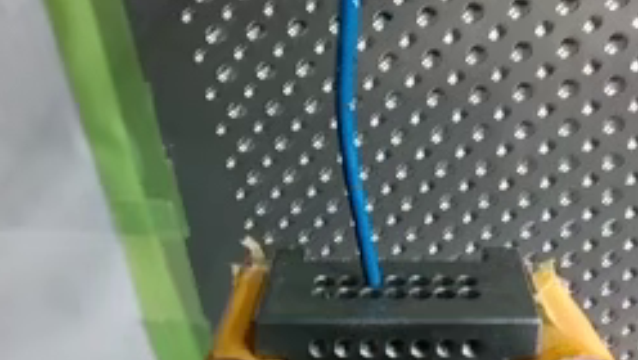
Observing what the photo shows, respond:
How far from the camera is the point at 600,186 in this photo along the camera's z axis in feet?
1.209

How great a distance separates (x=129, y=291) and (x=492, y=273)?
397 millimetres

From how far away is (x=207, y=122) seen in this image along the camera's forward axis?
1.303ft

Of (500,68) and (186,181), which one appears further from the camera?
(186,181)

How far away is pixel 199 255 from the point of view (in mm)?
451

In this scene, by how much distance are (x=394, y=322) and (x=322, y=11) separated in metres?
0.262

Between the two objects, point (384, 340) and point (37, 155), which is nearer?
point (384, 340)

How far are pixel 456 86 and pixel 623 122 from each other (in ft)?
0.260

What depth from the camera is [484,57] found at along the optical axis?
347mm

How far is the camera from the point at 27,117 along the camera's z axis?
0.426 metres

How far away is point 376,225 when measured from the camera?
16.18 inches

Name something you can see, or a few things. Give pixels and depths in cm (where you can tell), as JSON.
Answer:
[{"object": "perforated table", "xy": [628, 88], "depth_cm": 33.8}, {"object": "black connector", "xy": [400, 322], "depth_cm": 10.4}, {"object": "blue cable", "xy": [348, 60]}]

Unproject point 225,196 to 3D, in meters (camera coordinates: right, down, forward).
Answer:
(-0.050, 0.009, 0.422)

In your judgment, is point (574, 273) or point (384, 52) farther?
point (574, 273)

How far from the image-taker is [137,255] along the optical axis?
1.515ft

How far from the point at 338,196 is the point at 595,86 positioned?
0.463 ft

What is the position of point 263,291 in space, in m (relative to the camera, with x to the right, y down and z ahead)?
(-0.008, 0.017, 0.115)

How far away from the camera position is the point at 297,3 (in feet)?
1.147
